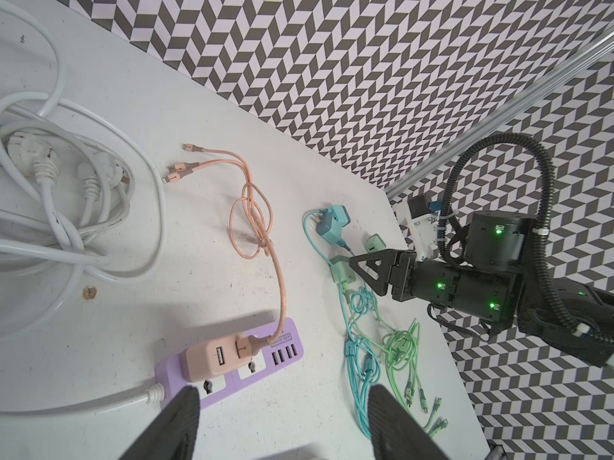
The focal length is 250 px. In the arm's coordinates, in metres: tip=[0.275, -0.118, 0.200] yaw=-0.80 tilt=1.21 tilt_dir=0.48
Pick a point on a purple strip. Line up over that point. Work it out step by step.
Purple strip: at (170, 370)
Spot straight below the gripper: (140, 436)
Offset right in the image ≈ 0.004 m
Offset up in the image ≈ 0.042 m
Image right, in the arm's axes = (cos(yaw), sin(yaw)) = (cos(-0.80), sin(-0.80)) = (0.697, -0.717)
Image up, in the arm's axes = (-sin(yaw), cos(yaw)) = (0.717, 0.697)
Move = offset right × image right + offset up × image up = 0.004 × (0.697, -0.717) + 0.042 × (0.717, 0.697) = (0.033, 0.026) m
Target = tip + move = (0.275, -0.118) + (0.033, 0.026) = (0.308, -0.092) m
Distance to move = √(0.033² + 0.026²) = 0.042 m
Lined up to begin with (within 0.02 m)? 0.042 ≥ 0.02, so no
